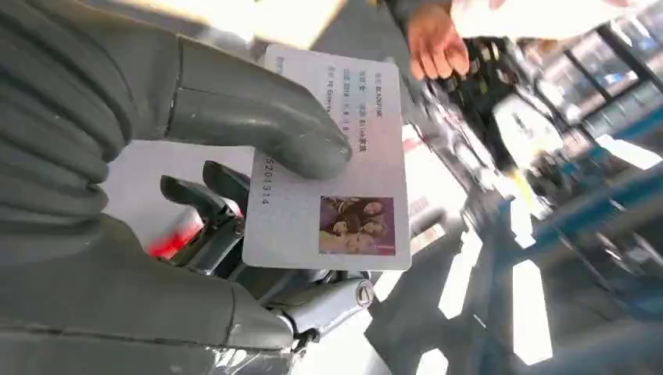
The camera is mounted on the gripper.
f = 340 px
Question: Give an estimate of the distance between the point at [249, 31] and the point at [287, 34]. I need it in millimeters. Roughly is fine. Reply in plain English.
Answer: Straight-line distance, the point at [249, 31] to the point at [287, 34]: 85 mm.

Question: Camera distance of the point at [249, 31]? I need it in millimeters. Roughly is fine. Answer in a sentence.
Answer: In this image, the depth of the point at [249, 31] is roughly 494 mm.

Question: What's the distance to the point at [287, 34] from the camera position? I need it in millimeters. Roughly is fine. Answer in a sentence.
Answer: The camera's distance to the point at [287, 34] comes out to 560 mm.

